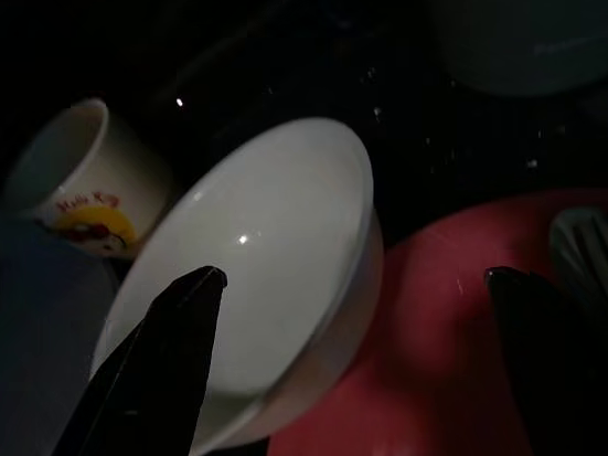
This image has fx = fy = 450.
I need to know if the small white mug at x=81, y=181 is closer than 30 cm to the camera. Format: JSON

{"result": true}

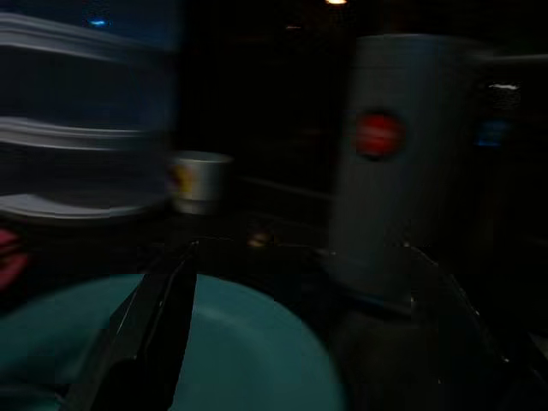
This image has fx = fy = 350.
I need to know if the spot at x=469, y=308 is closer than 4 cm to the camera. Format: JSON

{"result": false}

